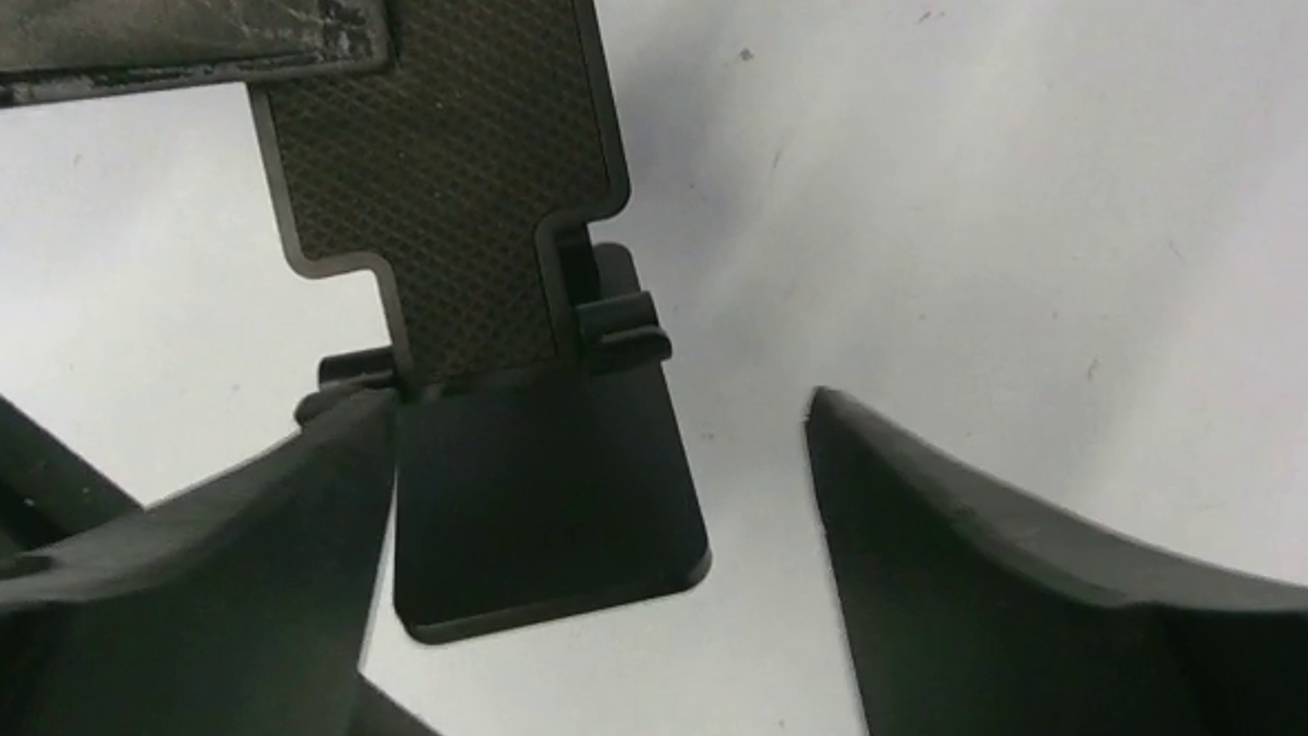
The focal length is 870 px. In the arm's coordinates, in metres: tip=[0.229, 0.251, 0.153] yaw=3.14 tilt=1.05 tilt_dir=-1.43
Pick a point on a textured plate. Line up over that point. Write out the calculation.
Textured plate: at (442, 103)
Going straight down, the gripper lands at: (653, 414)
Offset right in the picture: about -0.033 m
Offset up in the picture: about 0.061 m
Picture right, in the arm's axes = (cos(yaw), sin(yaw)) = (cos(3.14), sin(3.14)) = (-1.000, 0.002)
Picture up, in the arm's axes = (-sin(yaw), cos(yaw)) = (-0.002, -1.000)
Move = offset right * picture right + offset up * picture up = -0.033 * (-1.000, 0.002) + 0.061 * (-0.002, -1.000) = (0.033, -0.061) m
New position = tip + move = (0.229, 0.251) + (0.033, -0.061) = (0.262, 0.190) m
Length of the move = sqrt(0.033^2 + (-0.061)^2) = 0.069 m
Lined up already (within 0.02 m)? 0.069 >= 0.02, so no
